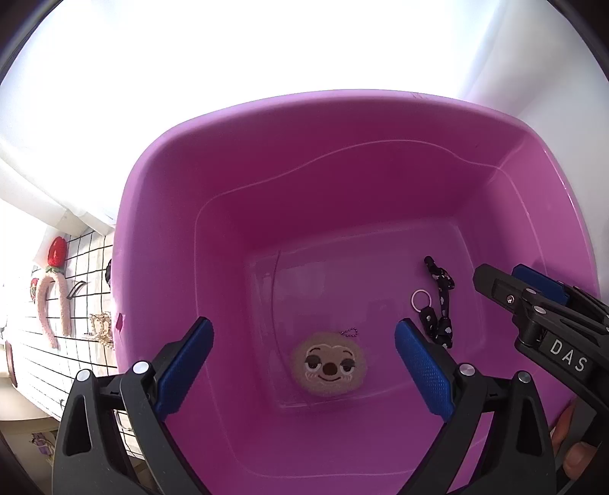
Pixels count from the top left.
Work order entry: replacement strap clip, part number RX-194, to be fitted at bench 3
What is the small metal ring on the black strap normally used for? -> Holding keys
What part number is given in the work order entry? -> RX-194
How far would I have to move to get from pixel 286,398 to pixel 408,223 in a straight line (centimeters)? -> 25.9
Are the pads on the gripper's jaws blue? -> Yes, they are blue.
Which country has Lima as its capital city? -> Peru
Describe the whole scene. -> A camera looks down into a glossy purple tub holding a round plush face charm and a black patterned strap with a metal ring. Black gripper jaws with blue pads reach in from the bottom and right edges. White fabric lies behind the tub, and a wire grid with a few accessories on it is at the left.
